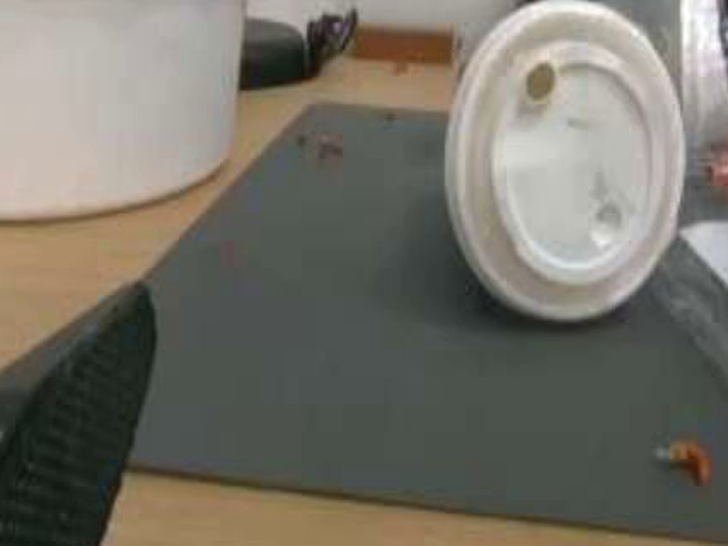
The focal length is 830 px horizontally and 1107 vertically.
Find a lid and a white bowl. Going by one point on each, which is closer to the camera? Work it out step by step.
Lid: at (563, 128), depth ~ 29.6 cm
White bowl: at (23, 74), depth ~ 35.6 cm
Compare the depths: 29.6 < 35.6
Answer: lid
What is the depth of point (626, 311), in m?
0.325
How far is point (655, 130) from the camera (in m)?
0.300
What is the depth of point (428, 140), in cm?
53.2
